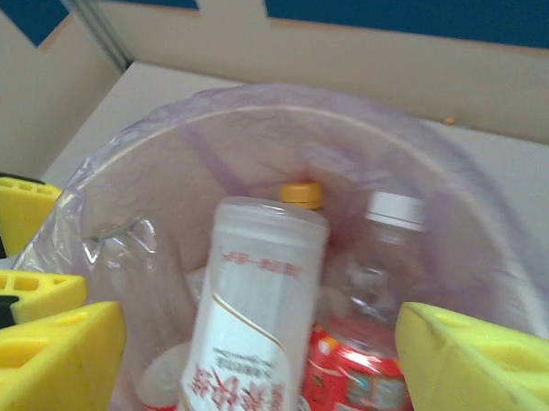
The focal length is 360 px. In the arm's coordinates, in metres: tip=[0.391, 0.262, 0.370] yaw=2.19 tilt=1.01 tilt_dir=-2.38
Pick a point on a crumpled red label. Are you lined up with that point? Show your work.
Crumpled red label: at (353, 378)
Where the gripper would land if lowered vertically: (308, 360)
Offset right in the picture: about 0.023 m
Offset up in the picture: about -0.009 m
Picture right, in the arm's axes = (cos(yaw), sin(yaw)) = (cos(2.19), sin(2.19)) = (-0.580, 0.814)
Picture up, in the arm's axes = (-sin(yaw), cos(yaw)) = (-0.814, -0.580)
Move = offset right * picture right + offset up * picture up = 0.023 * (-0.580, 0.814) + (-0.009) * (-0.814, -0.580) = (-0.006, 0.024) m
Goal = tip + move = (0.391, 0.262) + (-0.006, 0.024) = (0.385, 0.286) m
Length of the move = sqrt((-0.006)^2 + 0.024^2) = 0.025 m
Lined up (within 0.02 m)? 0.025 >= 0.02, so no
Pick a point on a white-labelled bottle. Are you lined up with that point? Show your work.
White-labelled bottle: at (258, 293)
Where the gripper would land if lowered vertically: (308, 360)
Offset right in the picture: about -0.020 m
Offset up in the picture: about 0.029 m
Picture right, in the arm's axes = (cos(yaw), sin(yaw)) = (cos(2.19), sin(2.19)) = (-0.580, 0.814)
Picture up, in the arm's axes = (-sin(yaw), cos(yaw)) = (-0.814, -0.580)
Move = offset right * picture right + offset up * picture up = -0.020 * (-0.580, 0.814) + 0.029 * (-0.814, -0.580) = (-0.012, -0.033) m
Goal = tip + move = (0.391, 0.262) + (-0.012, -0.033) = (0.379, 0.229) m
Length of the move = sqrt((-0.012)^2 + (-0.033)^2) = 0.035 m
Lined up (within 0.02 m)? 0.035 >= 0.02, so no
